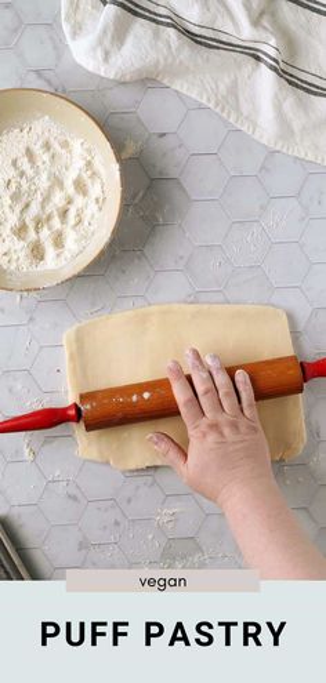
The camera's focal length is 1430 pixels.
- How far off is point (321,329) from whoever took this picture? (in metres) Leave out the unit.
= 1.687
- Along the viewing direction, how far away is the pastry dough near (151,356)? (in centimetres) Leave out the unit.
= 164.8
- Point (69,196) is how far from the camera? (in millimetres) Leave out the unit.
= 1631
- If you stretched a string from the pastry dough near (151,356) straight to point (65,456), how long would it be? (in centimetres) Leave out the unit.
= 15.4
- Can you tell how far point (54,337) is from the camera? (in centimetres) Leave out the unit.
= 166.4
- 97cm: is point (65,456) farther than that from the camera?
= Yes.
